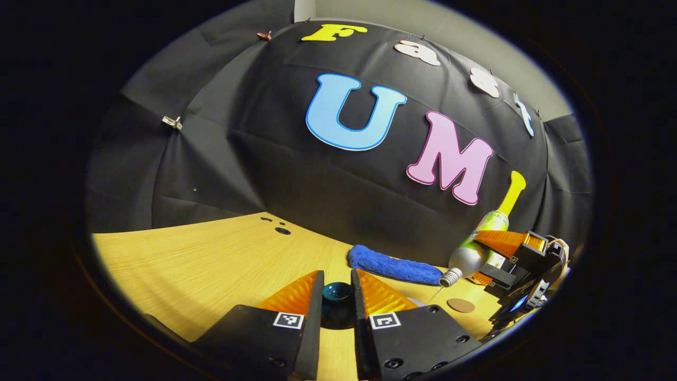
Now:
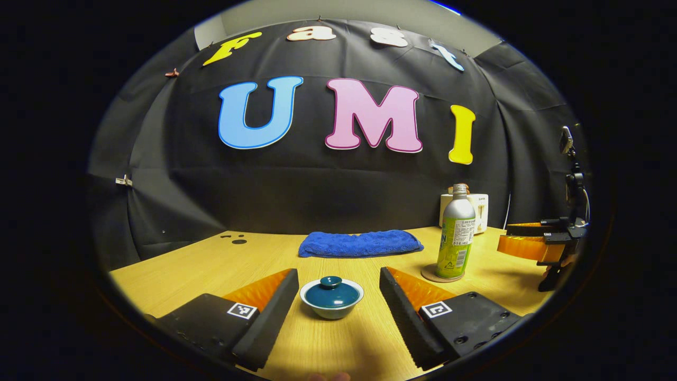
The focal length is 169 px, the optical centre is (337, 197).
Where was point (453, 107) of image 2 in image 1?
[513, 172]
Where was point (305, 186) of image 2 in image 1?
[370, 201]
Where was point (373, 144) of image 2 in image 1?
[443, 186]
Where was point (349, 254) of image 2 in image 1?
[394, 277]
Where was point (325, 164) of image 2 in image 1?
[397, 189]
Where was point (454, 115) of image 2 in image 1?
[511, 180]
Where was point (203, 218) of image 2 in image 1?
[246, 191]
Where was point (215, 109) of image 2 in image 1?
[309, 91]
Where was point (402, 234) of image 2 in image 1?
[433, 269]
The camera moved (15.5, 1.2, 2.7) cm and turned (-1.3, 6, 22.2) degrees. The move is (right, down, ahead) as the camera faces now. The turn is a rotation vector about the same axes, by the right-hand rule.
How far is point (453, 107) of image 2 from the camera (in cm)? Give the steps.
Same point in image 1: (513, 172)
Lens distortion: too large to triangulate
Depth by eye: about 50.0 cm
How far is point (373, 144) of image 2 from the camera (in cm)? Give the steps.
Same point in image 1: (443, 186)
Lens distortion: too large to triangulate
Depth by eye: about 51.9 cm
